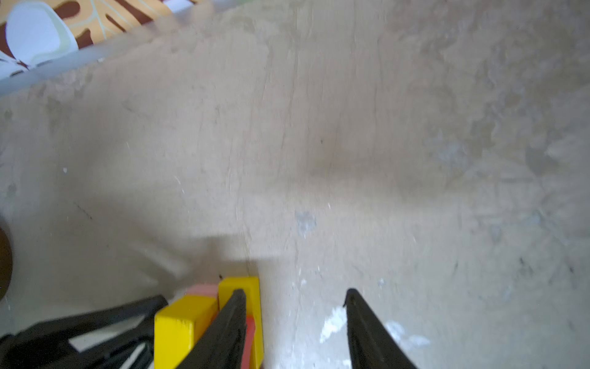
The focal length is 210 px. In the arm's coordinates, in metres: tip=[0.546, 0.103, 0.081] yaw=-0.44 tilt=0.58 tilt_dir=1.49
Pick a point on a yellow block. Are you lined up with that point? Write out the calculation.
Yellow block: pixel (183, 320)
Going straight down, the gripper lands at: (311, 260)
Gap right in the picture ≈ -0.076 m
Gap up in the picture ≈ -0.027 m
Picture right, in the arm's axes = (cos(yaw), sin(yaw)) = (cos(-0.44), sin(-0.44)) = (0.905, -0.426)
Picture up, in the arm's axes = (-sin(yaw), cos(yaw)) = (0.426, 0.905)
Move = gap right · picture right + gap up · picture up = -0.076 · (0.905, -0.426) + (-0.027) · (0.426, 0.905) = (-0.080, 0.008) m
Target = tip + move = (0.546, 0.103) + (-0.080, 0.008) = (0.466, 0.111) m
Distance to move = √((-0.080)² + 0.008²) = 0.080 m
Lined up (within 0.02 m)? 0.080 ≥ 0.02, so no
